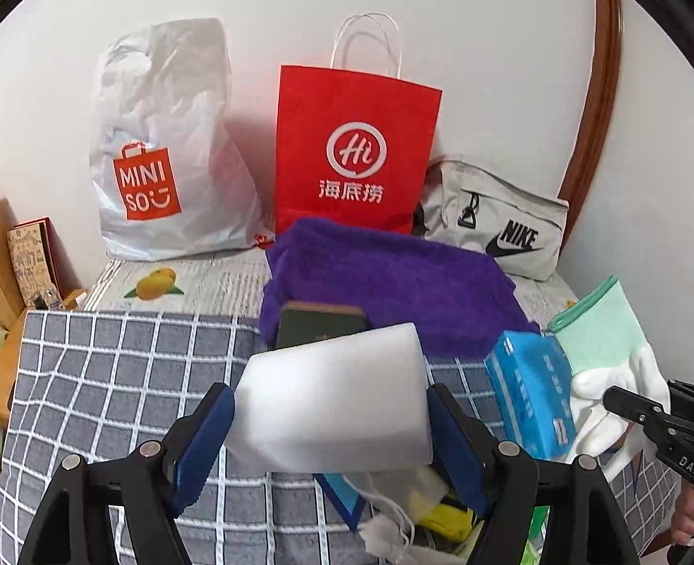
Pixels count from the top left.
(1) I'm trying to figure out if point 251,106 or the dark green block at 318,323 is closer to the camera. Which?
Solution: Between the dark green block at 318,323 and point 251,106, the nearer to the camera turns out to be the dark green block at 318,323.
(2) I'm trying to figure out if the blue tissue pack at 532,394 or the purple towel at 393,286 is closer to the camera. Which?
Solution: Between the purple towel at 393,286 and the blue tissue pack at 532,394, the nearer to the camera turns out to be the blue tissue pack.
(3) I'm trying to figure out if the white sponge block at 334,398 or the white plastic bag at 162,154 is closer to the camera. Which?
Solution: Between the white plastic bag at 162,154 and the white sponge block at 334,398, the nearer to the camera turns out to be the white sponge block.
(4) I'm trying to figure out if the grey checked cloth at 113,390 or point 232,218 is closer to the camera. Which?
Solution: Between point 232,218 and the grey checked cloth at 113,390, the nearer to the camera turns out to be the grey checked cloth at 113,390.
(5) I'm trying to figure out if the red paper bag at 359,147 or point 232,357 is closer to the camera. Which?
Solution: Between point 232,357 and the red paper bag at 359,147, the nearer to the camera turns out to be point 232,357.
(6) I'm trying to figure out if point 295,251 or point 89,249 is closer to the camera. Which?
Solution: Between point 89,249 and point 295,251, the nearer to the camera turns out to be point 295,251.
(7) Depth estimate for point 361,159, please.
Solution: Point 361,159 lies at roughly 41.1 centimetres from the camera.
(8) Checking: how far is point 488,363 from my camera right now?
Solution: The estimated depth of point 488,363 from the camera is 32.5 centimetres.
